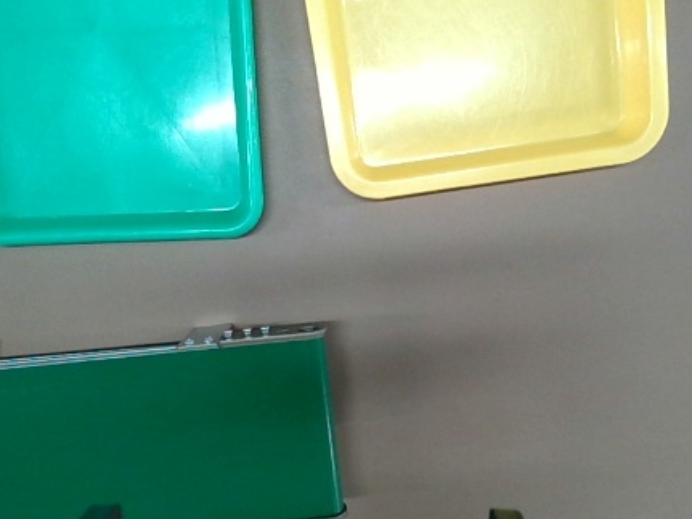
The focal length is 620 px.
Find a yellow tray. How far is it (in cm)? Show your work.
Location: (493, 167)
Edges: (314, 55), (665, 41)
Span in pixels = sqrt((665 - 314)**2 + (55 - 41)**2) = 351 px
Actual span ~ 26.9 cm
Depth = focal length * actual span / span in pixels = 620 * 26.9 / 351 = 47.5 cm
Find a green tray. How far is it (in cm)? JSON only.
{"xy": [92, 216], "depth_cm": 52.4}
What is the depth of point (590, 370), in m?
0.550
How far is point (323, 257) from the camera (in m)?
0.532
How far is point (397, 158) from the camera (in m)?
0.513
